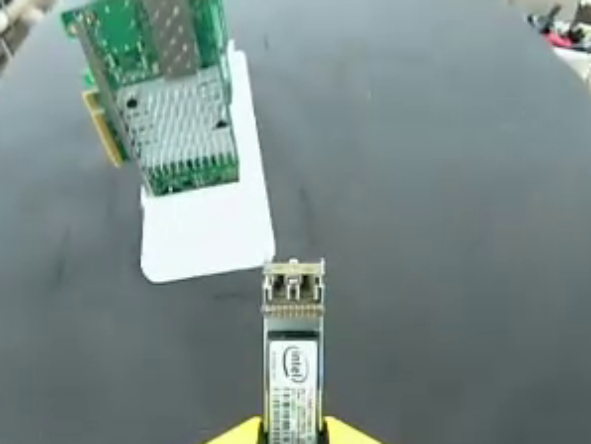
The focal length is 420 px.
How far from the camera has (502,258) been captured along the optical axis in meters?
0.234

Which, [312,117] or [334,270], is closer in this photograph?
[334,270]

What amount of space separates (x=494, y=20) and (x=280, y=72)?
297 mm

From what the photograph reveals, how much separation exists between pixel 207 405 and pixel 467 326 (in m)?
0.144

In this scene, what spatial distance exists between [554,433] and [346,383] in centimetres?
11.8

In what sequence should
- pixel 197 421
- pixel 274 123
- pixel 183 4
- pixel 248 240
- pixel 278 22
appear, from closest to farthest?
pixel 183 4 < pixel 197 421 < pixel 248 240 < pixel 274 123 < pixel 278 22

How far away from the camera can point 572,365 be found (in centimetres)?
18.8

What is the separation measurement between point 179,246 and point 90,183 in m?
0.105

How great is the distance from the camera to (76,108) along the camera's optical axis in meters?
0.354

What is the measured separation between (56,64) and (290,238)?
1.273ft

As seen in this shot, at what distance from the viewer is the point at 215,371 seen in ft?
0.657

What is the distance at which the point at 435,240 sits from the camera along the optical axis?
0.801 feet

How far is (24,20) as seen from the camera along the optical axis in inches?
73.25

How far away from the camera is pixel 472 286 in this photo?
224mm

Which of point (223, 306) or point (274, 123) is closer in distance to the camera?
point (223, 306)

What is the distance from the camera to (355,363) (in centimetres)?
20.0

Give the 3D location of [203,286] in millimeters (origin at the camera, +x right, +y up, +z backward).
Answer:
(-52, -36, -231)

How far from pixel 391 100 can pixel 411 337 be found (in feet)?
0.670

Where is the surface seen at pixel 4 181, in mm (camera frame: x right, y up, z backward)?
(-252, 42, -300)

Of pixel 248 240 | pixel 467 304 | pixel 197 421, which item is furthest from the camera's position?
pixel 248 240

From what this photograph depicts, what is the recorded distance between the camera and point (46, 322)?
22.0 cm

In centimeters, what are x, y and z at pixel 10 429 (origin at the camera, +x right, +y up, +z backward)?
(-16.5, -11.4, -17.7)
